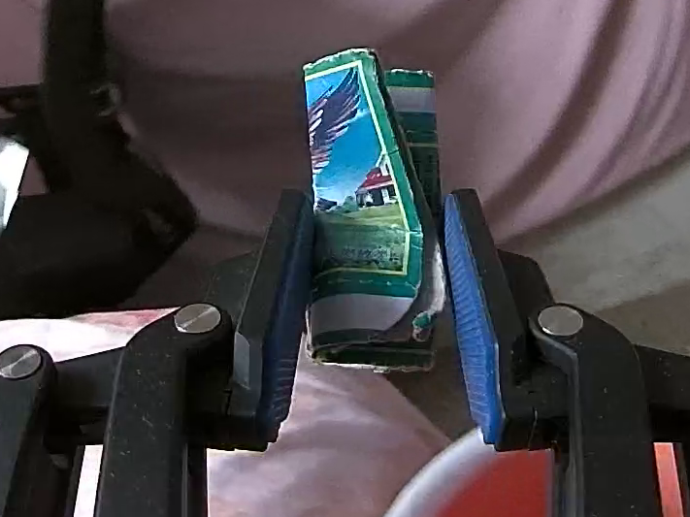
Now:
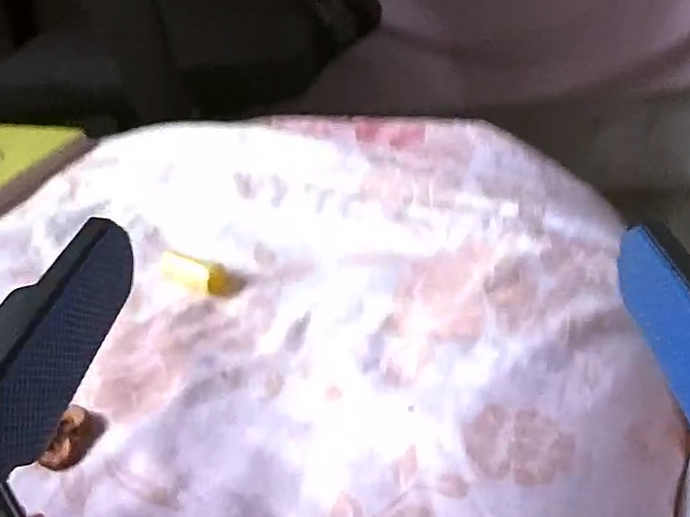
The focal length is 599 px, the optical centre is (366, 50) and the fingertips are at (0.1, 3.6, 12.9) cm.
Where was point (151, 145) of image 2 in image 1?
out of view
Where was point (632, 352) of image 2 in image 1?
[319, 458]
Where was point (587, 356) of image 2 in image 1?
[272, 464]
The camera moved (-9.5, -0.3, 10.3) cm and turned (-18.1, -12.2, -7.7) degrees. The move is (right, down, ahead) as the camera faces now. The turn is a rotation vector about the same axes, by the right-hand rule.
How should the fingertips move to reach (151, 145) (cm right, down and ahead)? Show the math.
Same point in image 1: out of view, so can't triangulate
Depth by eye ≈ 35.8 cm
Right of the camera ≈ -13.6 cm
Down from the camera ≈ 6.0 cm
From the fingertips = (right, down, depth) - fingertips = (-13.6, 6.0, 35.8) - (0.1, 3.6, 12.9) = (-13.7, 2.4, 22.9) cm
Between the fingers? no
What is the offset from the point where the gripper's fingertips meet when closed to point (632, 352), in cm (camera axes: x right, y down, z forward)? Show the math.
Same point in image 1: (319, 458)
Lens distortion: too large to triangulate
Depth by eye ≈ 20.3 cm
Right of the camera ≈ 10.8 cm
Down from the camera ≈ 12.3 cm
From the fingertips = (right, down, depth) - fingertips = (10.8, 12.3, 20.3) - (0.1, 3.6, 12.9) = (10.7, 8.7, 7.4) cm
Between the fingers? no
